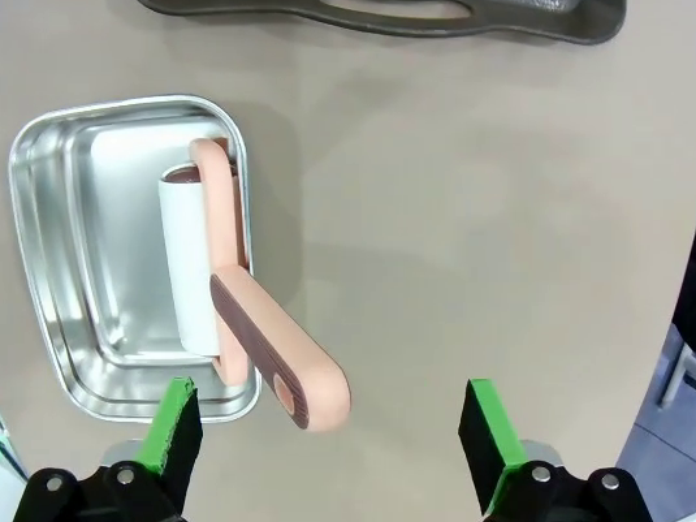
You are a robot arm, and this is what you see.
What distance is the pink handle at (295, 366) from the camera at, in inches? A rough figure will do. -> 6 in
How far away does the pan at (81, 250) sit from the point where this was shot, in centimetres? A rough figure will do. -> 27 cm
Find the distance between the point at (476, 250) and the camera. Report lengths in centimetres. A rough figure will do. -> 31 cm
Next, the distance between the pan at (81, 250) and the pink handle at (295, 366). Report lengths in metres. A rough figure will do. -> 0.20 m
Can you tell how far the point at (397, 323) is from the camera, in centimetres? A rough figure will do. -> 32 cm
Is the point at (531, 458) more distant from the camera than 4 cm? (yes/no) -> yes
